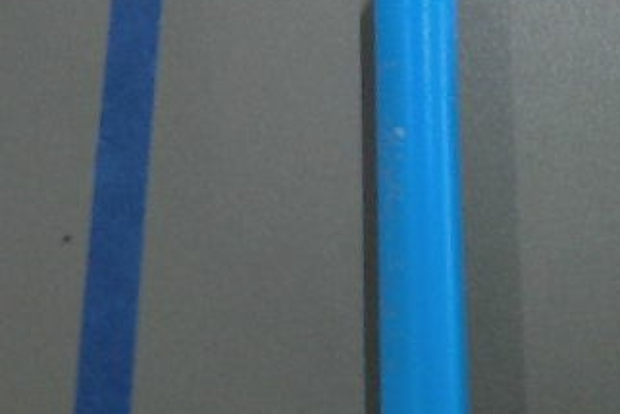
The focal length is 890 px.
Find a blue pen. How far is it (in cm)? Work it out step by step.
Pixel: (424, 393)
Endpoints: (380, 275), (463, 274)
Size in the image = sqrt((463 - 380)^2 + (275 - 274)^2) = 83 px
Physical size ≈ 1.4 cm
Depth = focal length * physical size / size in the image = 890 * 1.4 / 83 = 15.0 cm
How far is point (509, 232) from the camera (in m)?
0.17
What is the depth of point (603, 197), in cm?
17.1
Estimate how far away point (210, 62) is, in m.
0.17
